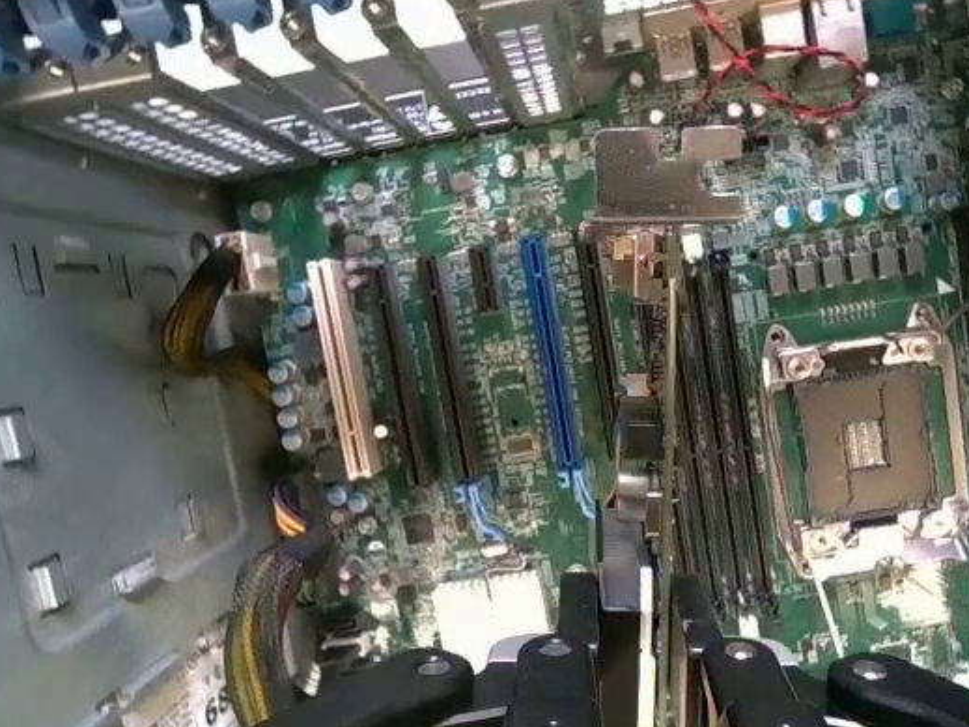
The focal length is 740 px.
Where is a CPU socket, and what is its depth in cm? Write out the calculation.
Position in the image: (863, 432)
Edge pixels: (852, 340), (879, 564)
Apparent size = √((879 - 852)² + (564 - 340)²) = 226 px
Actual size ≈ 8.6 cm
Distance = focal length · actual size / apparent size = 740 · 8.6 / 226 = 28.2 cm
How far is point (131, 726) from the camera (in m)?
0.204
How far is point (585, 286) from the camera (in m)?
0.277
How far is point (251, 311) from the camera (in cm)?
29.2
